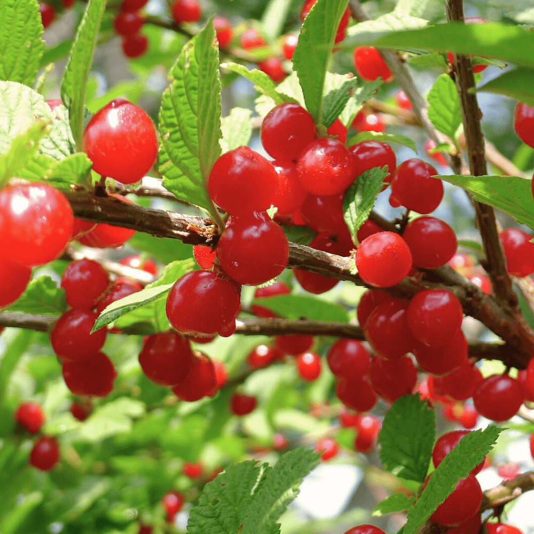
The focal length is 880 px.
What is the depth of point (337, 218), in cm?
18.3
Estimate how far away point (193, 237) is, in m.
0.155
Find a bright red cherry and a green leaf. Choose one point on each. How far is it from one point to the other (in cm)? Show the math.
Bright red cherry: at (121, 141), depth ≈ 14.6 cm
Green leaf: at (192, 121), depth ≈ 14.1 cm
Offset in the image plane ≈ 1.2 cm
Depth offset = 14.6 - 14.1 = 0.5 cm
Distance = √(offset in the image plane² + depth offset²) = √(1.2² + 0.5²) = 1.3 cm
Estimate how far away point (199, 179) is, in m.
0.152
